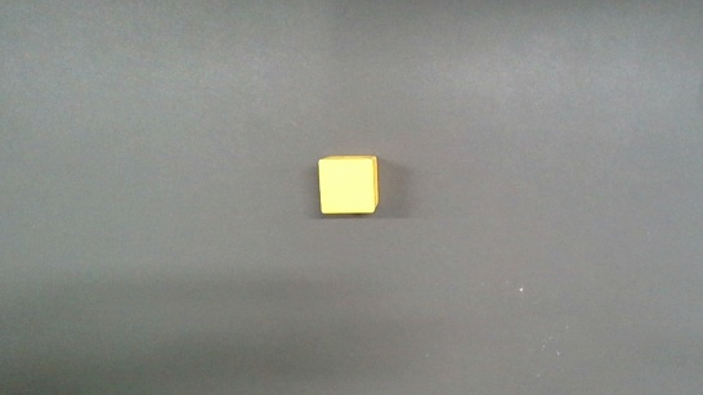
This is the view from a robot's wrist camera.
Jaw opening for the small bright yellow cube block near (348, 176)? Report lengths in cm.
5.3 cm
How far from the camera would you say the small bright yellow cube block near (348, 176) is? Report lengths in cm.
45.6 cm
